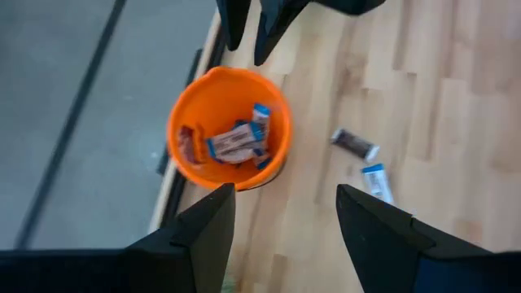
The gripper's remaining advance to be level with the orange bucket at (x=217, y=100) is 32.1 centimetres.
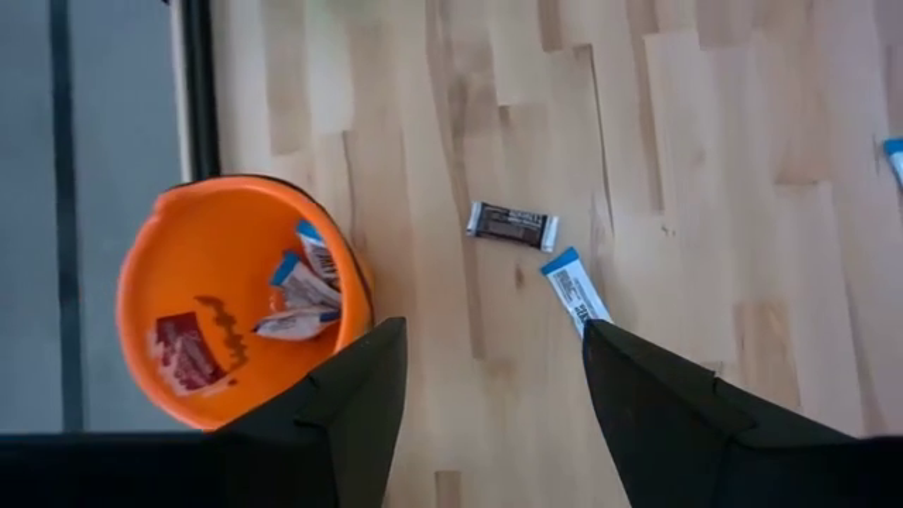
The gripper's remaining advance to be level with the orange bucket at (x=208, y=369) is 19.8 centimetres.
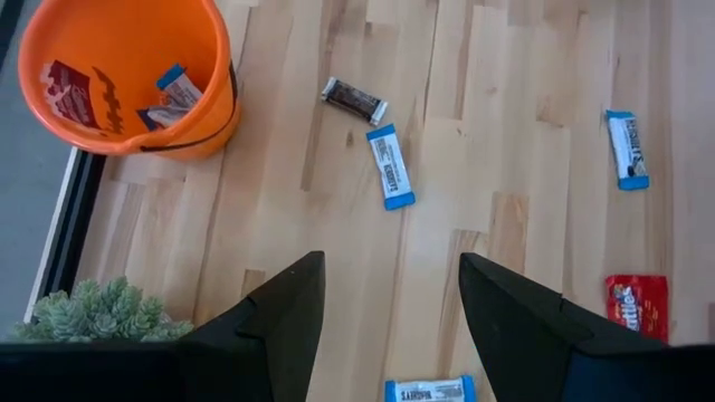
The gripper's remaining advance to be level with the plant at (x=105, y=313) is 15.6 centimetres.
